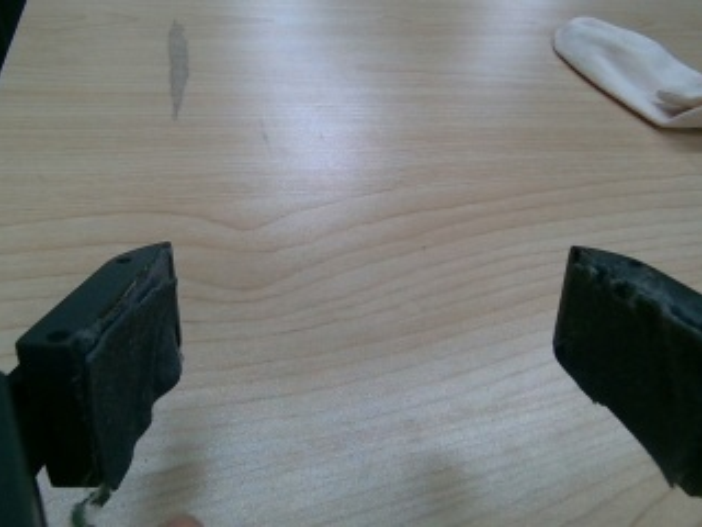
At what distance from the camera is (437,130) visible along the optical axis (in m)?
0.214

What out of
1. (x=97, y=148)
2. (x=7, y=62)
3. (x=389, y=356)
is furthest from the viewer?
(x=7, y=62)

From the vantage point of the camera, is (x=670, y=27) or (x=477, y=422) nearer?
(x=477, y=422)

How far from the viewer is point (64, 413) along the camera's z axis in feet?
0.204

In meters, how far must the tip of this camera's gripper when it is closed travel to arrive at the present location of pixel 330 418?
0.033

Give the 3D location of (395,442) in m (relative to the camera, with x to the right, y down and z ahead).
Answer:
(0.011, 0.044, 0.119)

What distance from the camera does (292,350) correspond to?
0.131 m

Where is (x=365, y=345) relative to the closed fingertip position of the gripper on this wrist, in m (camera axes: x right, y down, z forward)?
(0.002, 0.016, 0.022)

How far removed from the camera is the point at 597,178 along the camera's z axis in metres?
0.210

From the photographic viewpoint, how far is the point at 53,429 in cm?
6.3

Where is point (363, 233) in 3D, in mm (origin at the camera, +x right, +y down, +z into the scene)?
(4, -10, 164)

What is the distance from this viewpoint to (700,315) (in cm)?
7.1

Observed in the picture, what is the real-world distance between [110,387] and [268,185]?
0.116 m

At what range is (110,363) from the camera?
0.066m

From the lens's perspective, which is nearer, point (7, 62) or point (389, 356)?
point (389, 356)

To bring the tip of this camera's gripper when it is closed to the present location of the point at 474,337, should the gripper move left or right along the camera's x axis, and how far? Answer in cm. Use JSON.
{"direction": "right", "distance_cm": 3.4}

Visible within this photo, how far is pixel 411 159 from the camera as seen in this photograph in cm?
19.7

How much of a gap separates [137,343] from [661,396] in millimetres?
82

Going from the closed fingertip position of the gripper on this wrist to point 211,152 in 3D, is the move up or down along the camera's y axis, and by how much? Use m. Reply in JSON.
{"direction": "up", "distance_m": 0.050}

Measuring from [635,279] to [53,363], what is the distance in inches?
3.49

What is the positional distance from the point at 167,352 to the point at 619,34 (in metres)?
0.315

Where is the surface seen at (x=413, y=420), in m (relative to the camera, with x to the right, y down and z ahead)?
(0.016, 0.040, 0.124)

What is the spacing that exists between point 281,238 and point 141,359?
0.279 ft

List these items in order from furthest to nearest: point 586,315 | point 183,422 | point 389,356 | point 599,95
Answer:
point 599,95
point 389,356
point 183,422
point 586,315

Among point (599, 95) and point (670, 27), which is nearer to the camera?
point (599, 95)

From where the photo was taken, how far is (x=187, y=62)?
219mm

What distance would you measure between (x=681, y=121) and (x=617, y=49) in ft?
0.197
